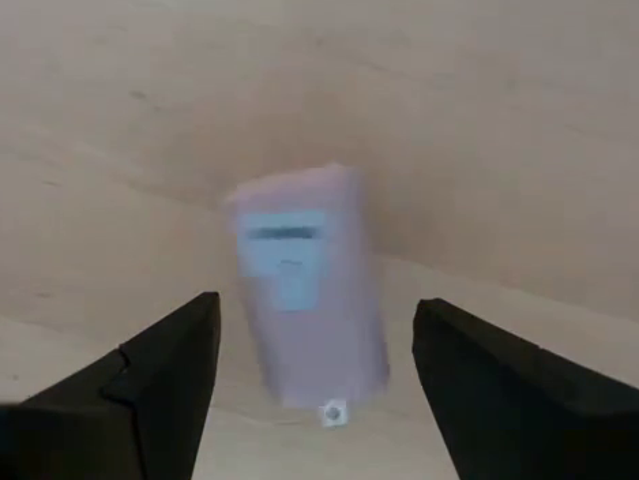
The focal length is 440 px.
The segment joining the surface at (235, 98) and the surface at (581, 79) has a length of 9.0 centimeters.
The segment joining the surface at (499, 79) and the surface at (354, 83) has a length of 3.7 centimeters.
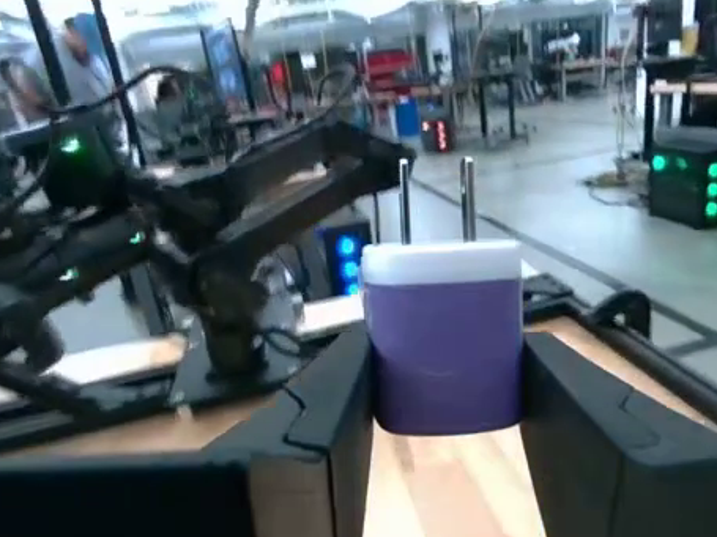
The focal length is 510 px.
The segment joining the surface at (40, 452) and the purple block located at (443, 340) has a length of 53.0 centimeters.
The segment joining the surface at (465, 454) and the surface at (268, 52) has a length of 541.2 centimeters.
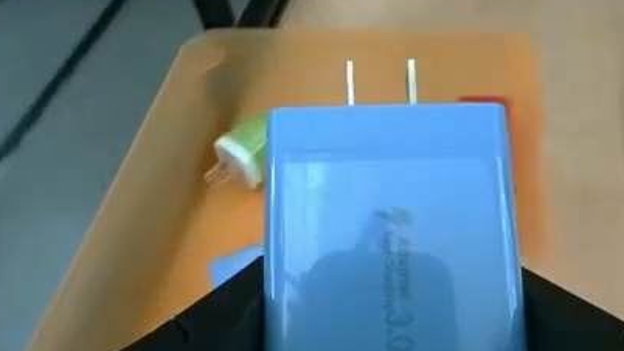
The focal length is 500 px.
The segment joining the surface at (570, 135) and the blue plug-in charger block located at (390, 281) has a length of 24.8 centimeters.
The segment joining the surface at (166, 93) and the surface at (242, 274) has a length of 19.4 centimeters.
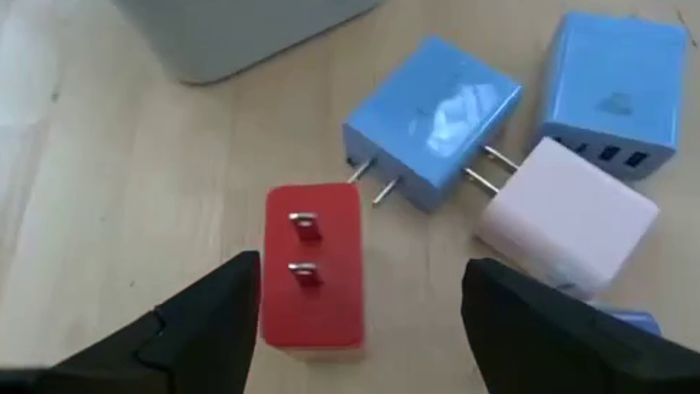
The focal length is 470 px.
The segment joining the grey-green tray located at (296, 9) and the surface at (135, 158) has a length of 10.0 centimeters.
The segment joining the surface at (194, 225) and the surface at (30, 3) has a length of 18.5 centimeters.
